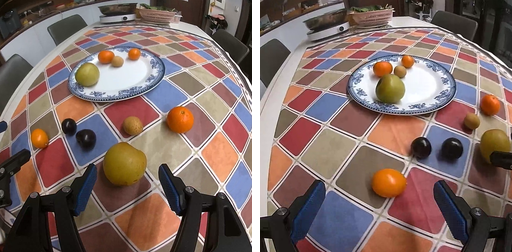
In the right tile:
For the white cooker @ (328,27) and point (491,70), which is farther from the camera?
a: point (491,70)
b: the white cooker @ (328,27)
b: the white cooker @ (328,27)
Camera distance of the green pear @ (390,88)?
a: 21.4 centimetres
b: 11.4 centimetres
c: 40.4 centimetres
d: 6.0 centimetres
a: 21.4 centimetres
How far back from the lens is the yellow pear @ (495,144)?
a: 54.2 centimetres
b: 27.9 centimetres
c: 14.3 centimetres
c: 14.3 centimetres
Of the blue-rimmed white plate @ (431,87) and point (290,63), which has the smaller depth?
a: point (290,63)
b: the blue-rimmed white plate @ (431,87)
b: the blue-rimmed white plate @ (431,87)
